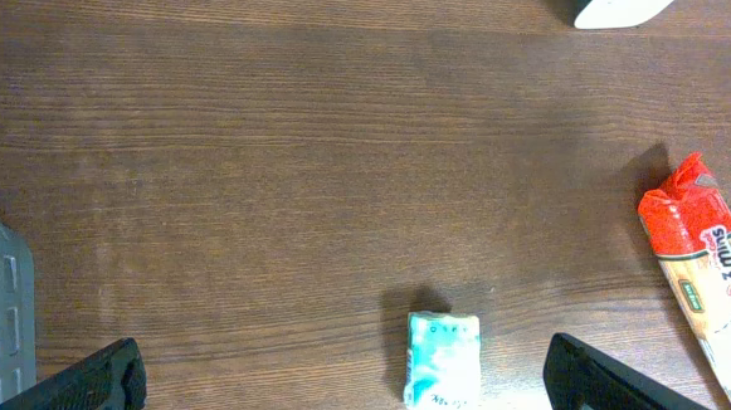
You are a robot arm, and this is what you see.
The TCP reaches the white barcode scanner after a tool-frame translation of 9.6 inches right, 3.2 inches up and 13.7 inches forward.
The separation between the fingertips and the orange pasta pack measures 15.8 inches.
